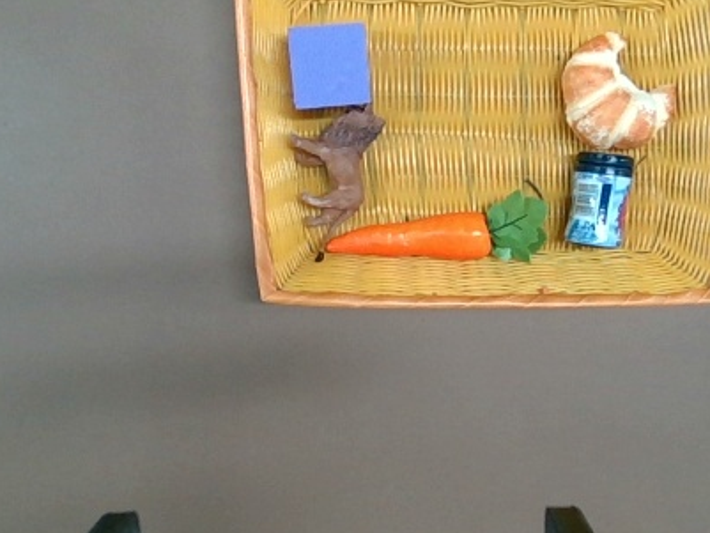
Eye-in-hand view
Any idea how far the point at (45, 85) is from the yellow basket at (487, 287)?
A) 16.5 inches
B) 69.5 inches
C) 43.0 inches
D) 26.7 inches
A)
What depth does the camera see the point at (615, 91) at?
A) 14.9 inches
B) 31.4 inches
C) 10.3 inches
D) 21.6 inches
D)
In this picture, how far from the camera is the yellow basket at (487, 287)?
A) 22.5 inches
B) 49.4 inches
A)
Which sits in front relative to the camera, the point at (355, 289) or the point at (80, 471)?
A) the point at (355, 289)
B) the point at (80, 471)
A)
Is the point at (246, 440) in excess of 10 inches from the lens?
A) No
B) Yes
B)
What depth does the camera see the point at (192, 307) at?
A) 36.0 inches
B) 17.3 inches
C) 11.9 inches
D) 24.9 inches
D)
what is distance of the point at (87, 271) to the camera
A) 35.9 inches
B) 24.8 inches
B)
